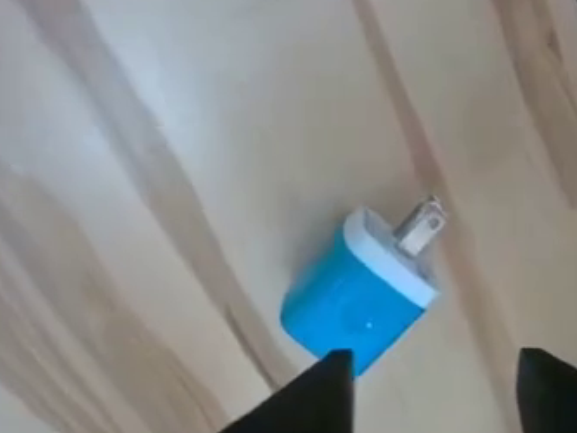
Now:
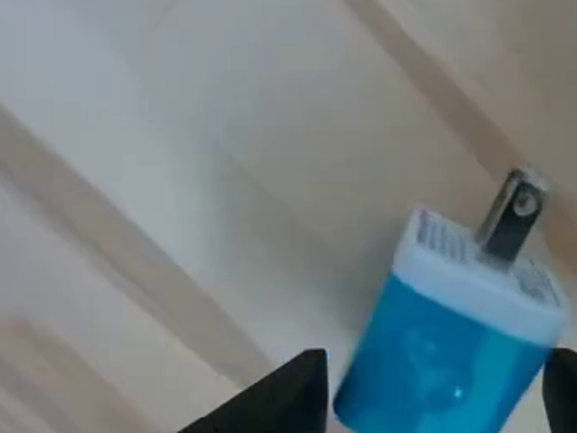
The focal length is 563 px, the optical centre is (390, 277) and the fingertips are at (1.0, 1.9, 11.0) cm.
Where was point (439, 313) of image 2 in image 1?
[367, 274]
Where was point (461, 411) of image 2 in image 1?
[366, 335]
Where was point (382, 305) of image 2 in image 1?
[328, 258]
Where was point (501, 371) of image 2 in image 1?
[396, 317]
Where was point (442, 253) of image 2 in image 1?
[376, 238]
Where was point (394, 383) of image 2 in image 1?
[326, 310]
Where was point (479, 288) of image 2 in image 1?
[394, 265]
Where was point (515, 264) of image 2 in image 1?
[418, 256]
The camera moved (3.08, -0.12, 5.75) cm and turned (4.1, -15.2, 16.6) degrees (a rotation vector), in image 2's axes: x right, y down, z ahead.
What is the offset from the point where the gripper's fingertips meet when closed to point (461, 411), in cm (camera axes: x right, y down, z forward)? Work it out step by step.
Same point in image 1: (366, 335)
Lens distortion: small
Corrected for the turn = (366, 335) rotated by (-4.1, 15.2, -16.6) degrees = (541, 360)
Shift in x = 541 - 461 = 80 px
Pixels from centre = 541 - 390 = 151 px
Depth = (focal length × move right - pixels from centre × move ahead) / shift = (563 × 3.08 - 151 × 5.75) / 80 = (1734.04 - 868.25) / 80 = 865.79 / 80 = 10.8 cm
Right of the camera = (x - centre x) × depth / focal length = (461 - 390) × 10.8 / 563 = 1.4 cm
Down from the camera = (y - centre y) × depth / focal length = (411 - 277) × 10.8 / 563 = 2.6 cm
From the fingertips = (right, down, depth) - fingertips = (1.4, 2.6, 10.8) - (1.0, 1.9, 11.0) = (0.4, 0.7, -0.2) cm
Between the fingers? yes
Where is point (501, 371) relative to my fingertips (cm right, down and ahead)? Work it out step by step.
Same point in image 1: (396, 317)
Lens distortion: small
Corrected for the turn = (396, 317) rotated by (-4.1, 15.2, -16.6) degrees = (566, 334)
Shift in x = 566 - 501 = 65 px
Pixels from centre = 566 - 390 = 176 px
Depth = (focal length × move right - pixels from centre × move ahead) / shift = (563 × 3.08 - 176 × 5.75) / 65 = (1734.04 - 1012) / 65 = 722.04 / 65 = 11.1 cm
Right of the camera = (x - centre x) × depth / focal length = (501 - 390) × 11.1 / 563 = 2.2 cm
Down from the camera = (y - centre y) × depth / focal length = (371 - 277) × 11.1 / 563 = 1.9 cm
From the fingertips = (right, down, depth) - fingertips = (2.2, 1.9, 11.1) - (1.0, 1.9, 11.0) = (1.2, 0.0, 0.1) cm
Between the fingers? yes
